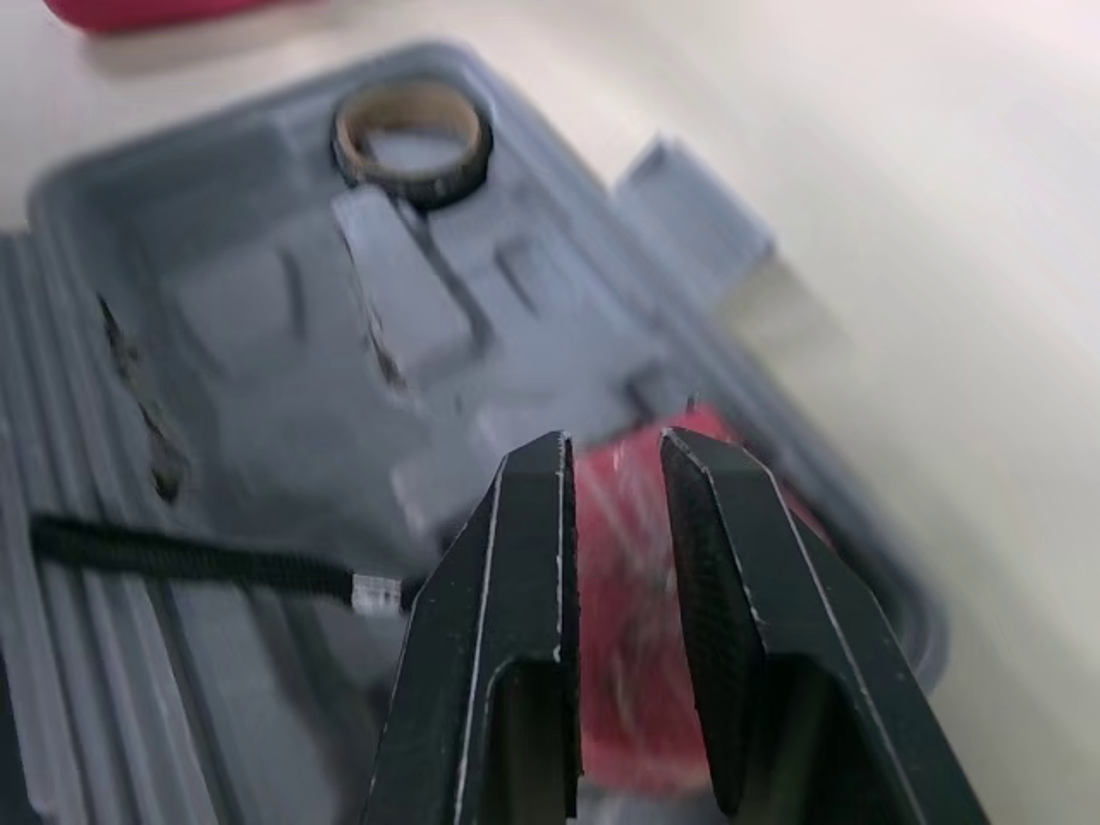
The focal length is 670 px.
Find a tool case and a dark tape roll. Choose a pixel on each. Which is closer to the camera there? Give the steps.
Tool case: pixel (196, 385), depth ≈ 14.1 cm
Dark tape roll: pixel (437, 107), depth ≈ 18.4 cm
Compare the depths: 14.1 < 18.4
Closer to the camera: tool case
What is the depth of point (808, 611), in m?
0.060
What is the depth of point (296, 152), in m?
0.179
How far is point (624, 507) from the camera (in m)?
0.115
